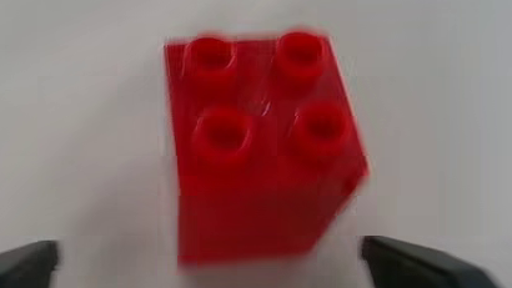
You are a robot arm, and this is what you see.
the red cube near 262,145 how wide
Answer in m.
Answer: Approximately 0.032 meters.
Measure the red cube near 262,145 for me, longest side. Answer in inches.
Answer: Approximately 1.9 inches.
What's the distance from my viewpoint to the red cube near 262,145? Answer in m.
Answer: 0.089 meters, roughly.
